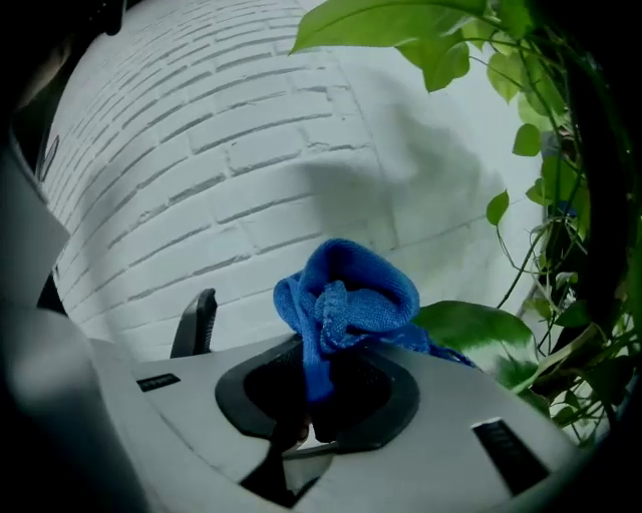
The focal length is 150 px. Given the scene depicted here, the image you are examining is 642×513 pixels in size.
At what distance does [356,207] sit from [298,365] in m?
0.25

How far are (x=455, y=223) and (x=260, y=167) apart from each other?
460 mm

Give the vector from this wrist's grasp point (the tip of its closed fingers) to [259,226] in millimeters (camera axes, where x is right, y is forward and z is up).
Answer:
(-97, 133, 102)

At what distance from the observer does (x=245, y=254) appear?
246 millimetres

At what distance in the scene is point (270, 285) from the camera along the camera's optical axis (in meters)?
0.27

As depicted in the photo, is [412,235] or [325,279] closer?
[325,279]

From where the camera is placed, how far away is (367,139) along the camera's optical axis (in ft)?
0.77

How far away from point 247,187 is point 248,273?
5.75 inches

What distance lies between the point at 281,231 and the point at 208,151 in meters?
0.20

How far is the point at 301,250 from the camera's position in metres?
0.26

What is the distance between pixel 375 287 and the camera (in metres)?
0.09

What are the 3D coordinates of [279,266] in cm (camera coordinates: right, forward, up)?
(-7.4, 26.0, -1.8)

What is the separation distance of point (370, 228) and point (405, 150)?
18.5 centimetres

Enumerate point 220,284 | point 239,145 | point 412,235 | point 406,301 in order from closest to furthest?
point 406,301, point 239,145, point 220,284, point 412,235

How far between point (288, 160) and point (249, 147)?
0.07 m

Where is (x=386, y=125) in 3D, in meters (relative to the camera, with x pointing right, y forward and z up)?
(0.129, 0.233, 0.260)

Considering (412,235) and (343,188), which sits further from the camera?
(412,235)

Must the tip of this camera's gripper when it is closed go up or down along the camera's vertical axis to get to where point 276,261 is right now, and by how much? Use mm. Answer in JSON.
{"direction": "up", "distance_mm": 44}

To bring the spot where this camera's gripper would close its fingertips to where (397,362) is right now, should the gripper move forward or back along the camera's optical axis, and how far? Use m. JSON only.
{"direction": "back", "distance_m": 0.045}

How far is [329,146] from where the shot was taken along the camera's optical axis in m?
0.23

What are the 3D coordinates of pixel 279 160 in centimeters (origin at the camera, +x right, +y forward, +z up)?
(-7.0, 22.2, 15.8)

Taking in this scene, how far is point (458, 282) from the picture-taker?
0.36 meters

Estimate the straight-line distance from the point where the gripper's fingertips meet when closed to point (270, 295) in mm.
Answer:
186

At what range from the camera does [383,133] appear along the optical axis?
0.24 m

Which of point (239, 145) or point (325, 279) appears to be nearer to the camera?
point (325, 279)

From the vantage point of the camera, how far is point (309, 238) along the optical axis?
0.26m

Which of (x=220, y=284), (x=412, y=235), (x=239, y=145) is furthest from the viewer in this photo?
(x=412, y=235)
